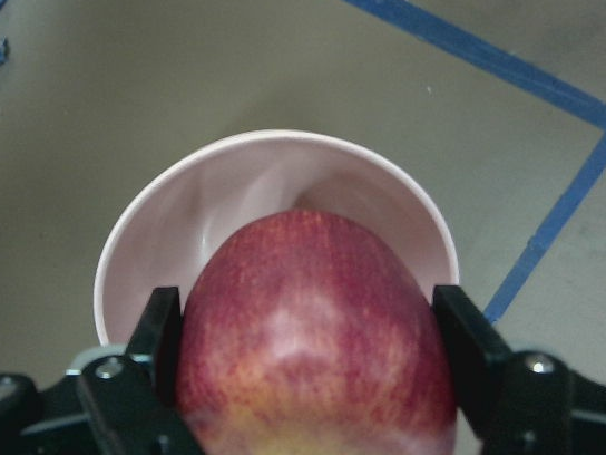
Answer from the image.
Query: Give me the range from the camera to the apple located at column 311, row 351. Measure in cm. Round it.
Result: 11
